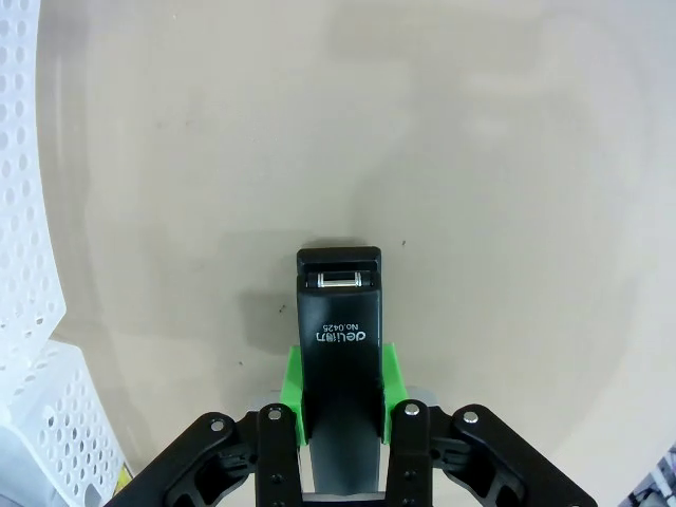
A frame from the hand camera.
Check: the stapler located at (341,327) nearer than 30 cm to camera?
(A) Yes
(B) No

A

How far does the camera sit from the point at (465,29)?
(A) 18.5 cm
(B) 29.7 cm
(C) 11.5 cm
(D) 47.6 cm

C

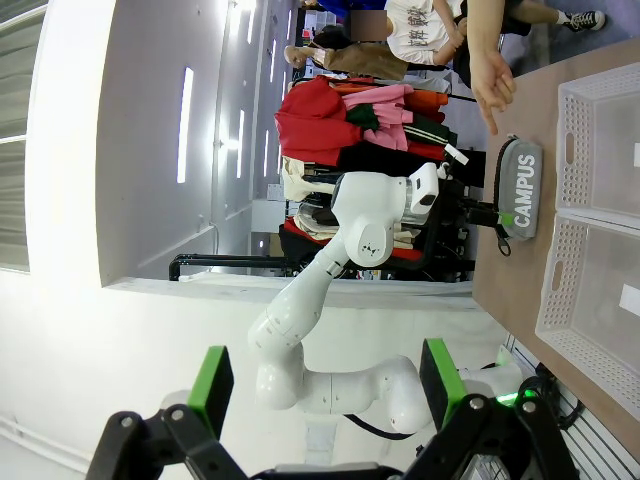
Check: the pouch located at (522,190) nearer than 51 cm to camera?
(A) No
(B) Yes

A

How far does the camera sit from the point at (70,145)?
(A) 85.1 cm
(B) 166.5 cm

B

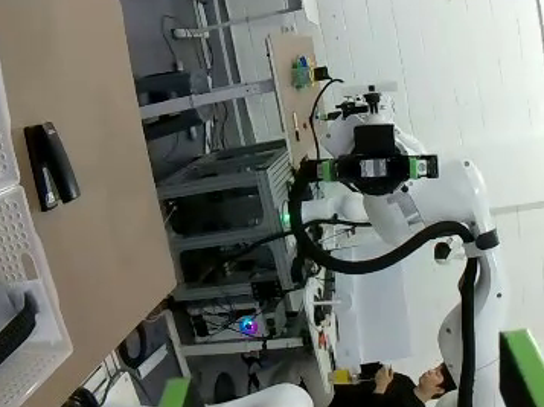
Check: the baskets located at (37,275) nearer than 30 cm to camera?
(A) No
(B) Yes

A

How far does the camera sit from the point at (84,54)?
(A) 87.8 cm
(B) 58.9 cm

A

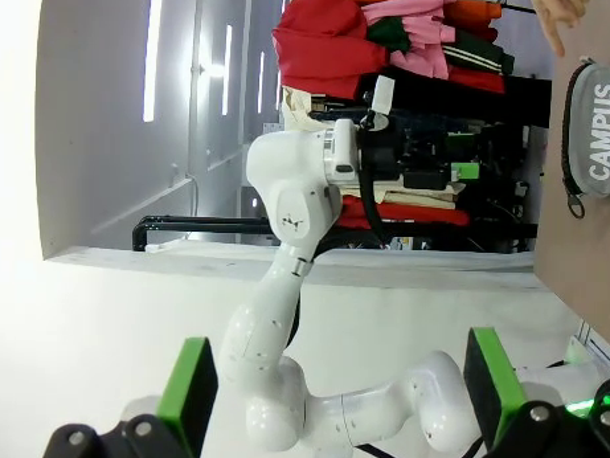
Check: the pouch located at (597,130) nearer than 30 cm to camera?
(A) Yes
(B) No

B

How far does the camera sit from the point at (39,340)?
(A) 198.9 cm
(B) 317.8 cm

A

